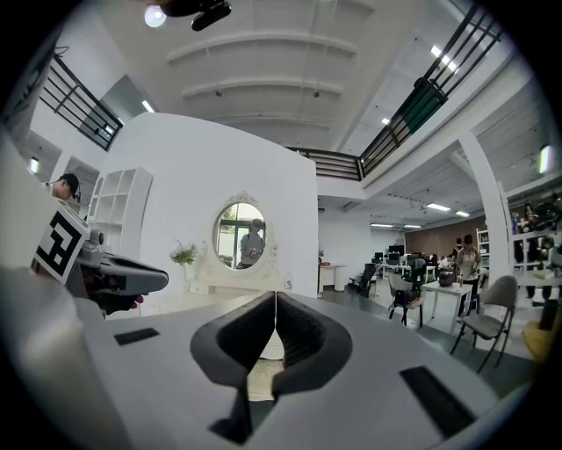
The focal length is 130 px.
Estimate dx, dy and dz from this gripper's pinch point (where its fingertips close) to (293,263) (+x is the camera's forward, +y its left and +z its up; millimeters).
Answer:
(957, -134, -240)

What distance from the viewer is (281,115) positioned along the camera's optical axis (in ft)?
13.313

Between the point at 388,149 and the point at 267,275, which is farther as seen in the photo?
the point at 388,149

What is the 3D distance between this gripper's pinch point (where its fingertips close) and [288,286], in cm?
94.9

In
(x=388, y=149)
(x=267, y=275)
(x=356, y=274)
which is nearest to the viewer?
(x=267, y=275)

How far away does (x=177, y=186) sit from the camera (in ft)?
3.750

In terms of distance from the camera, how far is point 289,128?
459.7cm

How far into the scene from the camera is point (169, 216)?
1.089 metres

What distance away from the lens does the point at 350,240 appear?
3.828 m

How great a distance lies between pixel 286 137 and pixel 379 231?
17.800ft

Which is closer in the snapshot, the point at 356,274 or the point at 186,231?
the point at 186,231

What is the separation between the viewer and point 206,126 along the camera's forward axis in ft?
4.352

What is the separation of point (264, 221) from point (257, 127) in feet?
17.473

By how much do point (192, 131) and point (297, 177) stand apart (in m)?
1.476

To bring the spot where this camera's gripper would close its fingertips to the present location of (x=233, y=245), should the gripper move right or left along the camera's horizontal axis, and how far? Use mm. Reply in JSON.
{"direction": "left", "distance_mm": 369}

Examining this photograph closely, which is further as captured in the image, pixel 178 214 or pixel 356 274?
pixel 356 274

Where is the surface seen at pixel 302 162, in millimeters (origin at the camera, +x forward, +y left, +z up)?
(1267, -248, 668)

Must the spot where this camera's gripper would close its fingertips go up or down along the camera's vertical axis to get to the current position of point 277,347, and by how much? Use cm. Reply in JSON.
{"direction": "down", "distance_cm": 58.5}

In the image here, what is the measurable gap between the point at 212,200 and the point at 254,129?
16.849ft

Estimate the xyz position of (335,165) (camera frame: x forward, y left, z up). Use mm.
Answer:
(3033, -1459, 1566)

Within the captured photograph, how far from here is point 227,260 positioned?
1042 mm

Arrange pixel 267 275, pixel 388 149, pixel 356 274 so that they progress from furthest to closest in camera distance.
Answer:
1. pixel 356 274
2. pixel 388 149
3. pixel 267 275

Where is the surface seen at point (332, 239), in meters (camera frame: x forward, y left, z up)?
(3.787, -1.613, -0.358)

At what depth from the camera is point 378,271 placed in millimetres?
4698

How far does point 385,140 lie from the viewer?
2122 millimetres

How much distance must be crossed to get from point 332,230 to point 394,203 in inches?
76.47

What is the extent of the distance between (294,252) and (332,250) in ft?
9.972
